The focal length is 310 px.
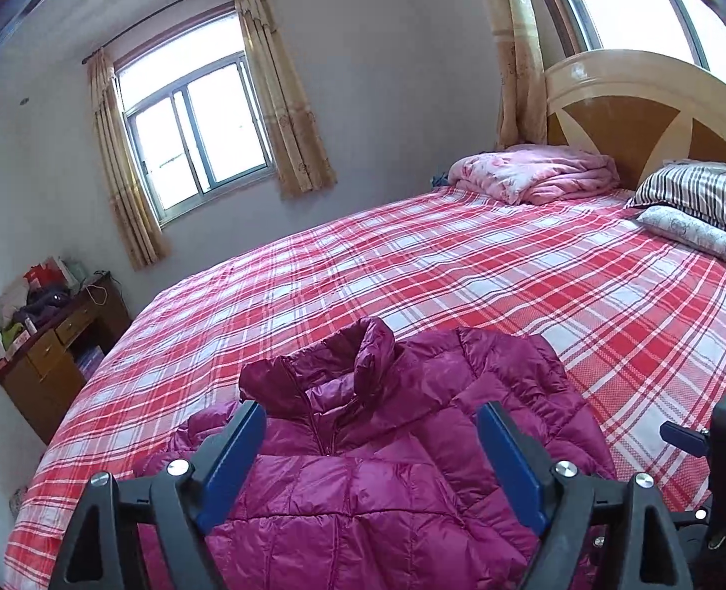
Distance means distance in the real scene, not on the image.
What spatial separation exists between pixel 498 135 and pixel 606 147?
0.560 meters

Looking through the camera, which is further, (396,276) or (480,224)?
(480,224)

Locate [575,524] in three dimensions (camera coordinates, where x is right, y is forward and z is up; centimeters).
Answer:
(4.9, 4.3, -5.1)

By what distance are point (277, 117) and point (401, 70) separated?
92.7cm

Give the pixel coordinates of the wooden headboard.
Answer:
(641, 106)

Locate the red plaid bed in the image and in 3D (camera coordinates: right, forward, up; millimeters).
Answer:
(467,275), at (179, 511, 35)

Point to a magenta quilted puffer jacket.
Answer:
[367,476]

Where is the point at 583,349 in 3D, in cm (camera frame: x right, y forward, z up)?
(25.2, 28.5, -5.7)

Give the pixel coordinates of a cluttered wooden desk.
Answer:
(51, 346)

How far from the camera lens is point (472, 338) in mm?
318

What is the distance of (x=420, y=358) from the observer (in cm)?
31.6

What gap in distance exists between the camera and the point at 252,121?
1803 mm

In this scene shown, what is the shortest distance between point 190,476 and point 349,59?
2322 mm

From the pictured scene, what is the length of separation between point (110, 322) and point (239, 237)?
117.3 centimetres

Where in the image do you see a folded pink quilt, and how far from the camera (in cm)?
[537, 174], 78.5 cm

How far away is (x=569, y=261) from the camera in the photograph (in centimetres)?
46.2

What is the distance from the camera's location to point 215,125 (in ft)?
5.781

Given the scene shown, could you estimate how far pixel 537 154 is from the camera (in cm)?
88.8

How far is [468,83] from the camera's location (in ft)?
6.021

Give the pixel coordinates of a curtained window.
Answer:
[197,125]

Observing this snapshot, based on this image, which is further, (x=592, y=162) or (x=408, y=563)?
(x=592, y=162)

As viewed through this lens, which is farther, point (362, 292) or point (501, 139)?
point (501, 139)

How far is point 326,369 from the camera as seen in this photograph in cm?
36.7
